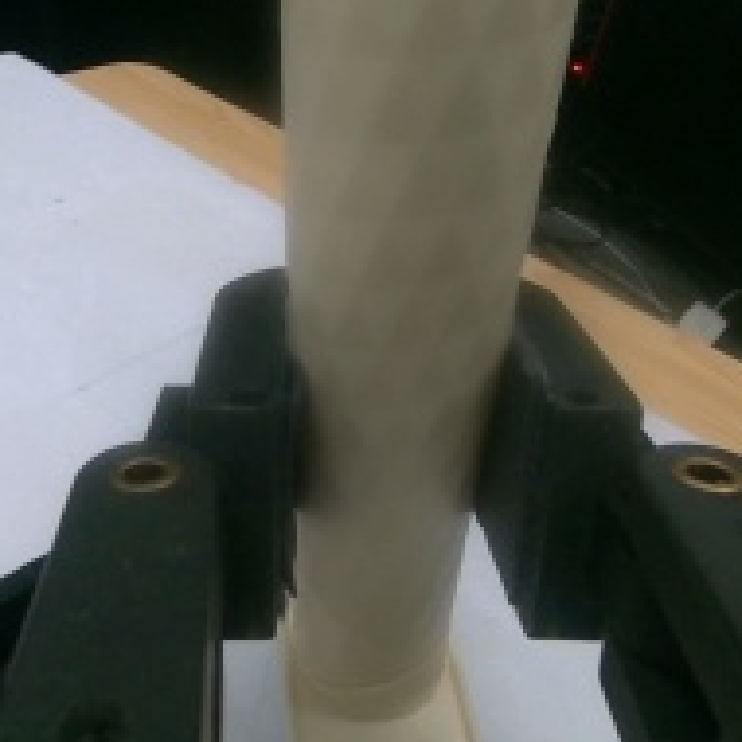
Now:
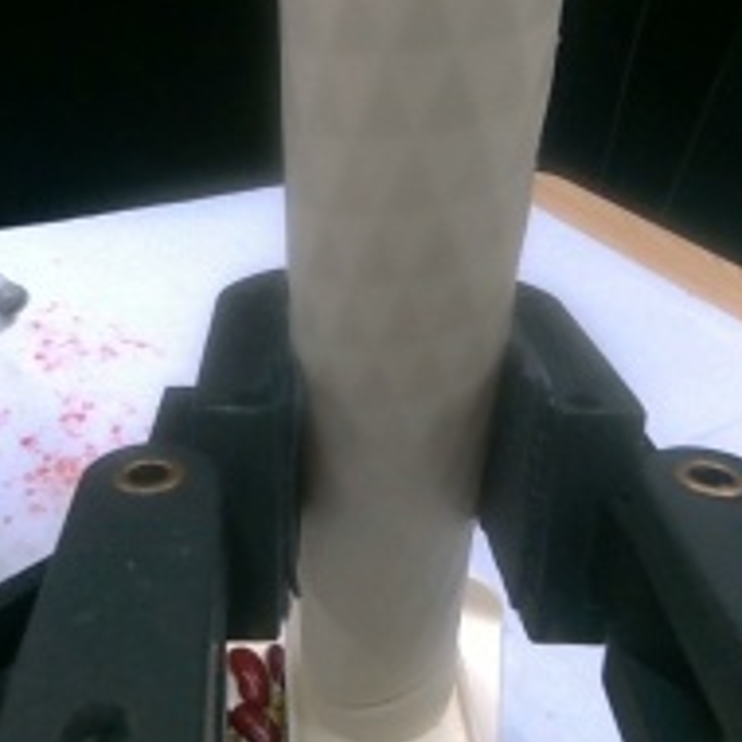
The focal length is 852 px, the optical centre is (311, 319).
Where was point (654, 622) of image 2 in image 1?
on the gripper
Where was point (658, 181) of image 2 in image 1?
hidden
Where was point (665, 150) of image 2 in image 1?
hidden
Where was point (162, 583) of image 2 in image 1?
on the gripper
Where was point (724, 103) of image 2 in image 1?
out of view
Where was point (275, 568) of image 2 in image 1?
on the gripper
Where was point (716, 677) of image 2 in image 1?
on the gripper
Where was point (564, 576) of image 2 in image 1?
on the gripper
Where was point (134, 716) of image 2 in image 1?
on the gripper
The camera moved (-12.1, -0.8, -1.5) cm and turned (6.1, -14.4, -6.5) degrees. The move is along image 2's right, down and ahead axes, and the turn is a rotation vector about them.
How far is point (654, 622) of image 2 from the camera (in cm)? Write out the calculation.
Same point in image 1: it moves with the camera, so can't triangulate
Depth by eye ≈ 7.0 cm
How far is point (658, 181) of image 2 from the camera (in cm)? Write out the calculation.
Same point in image 1: hidden, so can't triangulate
Depth by eye ≈ 137.3 cm
